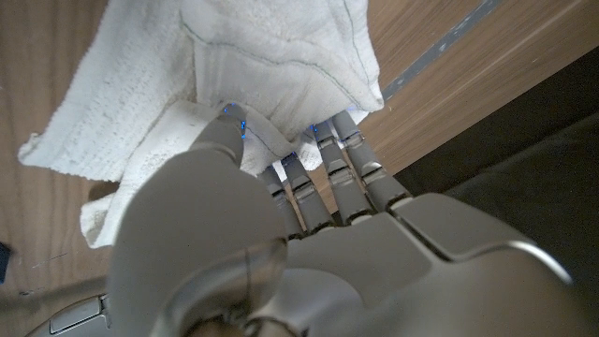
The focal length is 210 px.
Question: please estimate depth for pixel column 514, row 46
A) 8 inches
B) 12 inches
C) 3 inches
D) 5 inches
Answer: A) 8 inches

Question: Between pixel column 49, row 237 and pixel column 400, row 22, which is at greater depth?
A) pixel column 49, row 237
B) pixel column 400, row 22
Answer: A) pixel column 49, row 237

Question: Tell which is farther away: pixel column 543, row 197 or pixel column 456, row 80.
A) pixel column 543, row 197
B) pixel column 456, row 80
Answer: A) pixel column 543, row 197

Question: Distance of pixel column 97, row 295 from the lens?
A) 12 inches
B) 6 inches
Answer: A) 12 inches

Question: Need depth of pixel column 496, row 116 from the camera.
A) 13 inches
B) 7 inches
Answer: A) 13 inches

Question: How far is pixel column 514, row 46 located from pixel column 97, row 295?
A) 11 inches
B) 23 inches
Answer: B) 23 inches

